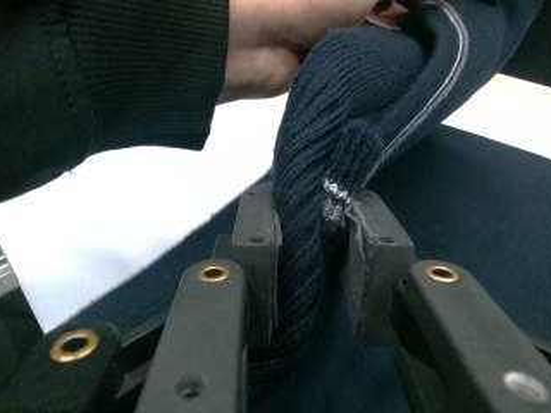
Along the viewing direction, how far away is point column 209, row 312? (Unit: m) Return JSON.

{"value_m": 0.061}

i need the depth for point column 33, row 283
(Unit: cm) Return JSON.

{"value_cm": 21.0}

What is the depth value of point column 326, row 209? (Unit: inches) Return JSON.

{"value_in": 3.8}

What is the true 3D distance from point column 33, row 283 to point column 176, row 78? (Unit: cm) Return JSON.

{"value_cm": 15.5}

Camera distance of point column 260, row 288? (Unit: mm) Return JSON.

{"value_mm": 80}

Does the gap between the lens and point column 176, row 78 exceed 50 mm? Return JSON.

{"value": true}

